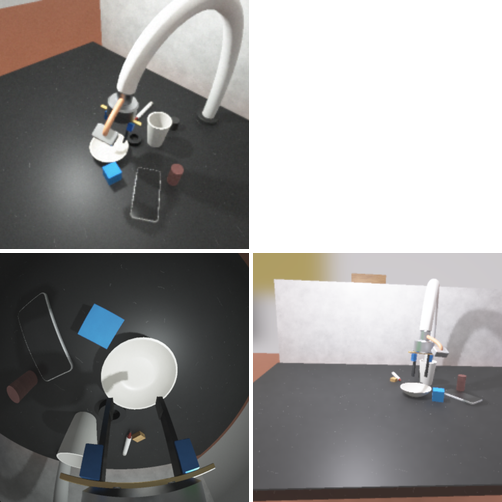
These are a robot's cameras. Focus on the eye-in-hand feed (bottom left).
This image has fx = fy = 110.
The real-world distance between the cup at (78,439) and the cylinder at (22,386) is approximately 14 centimeters.
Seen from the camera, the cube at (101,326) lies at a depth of 12 centimeters.
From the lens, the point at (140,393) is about 21 centimeters away.
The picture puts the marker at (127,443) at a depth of 28 centimeters.
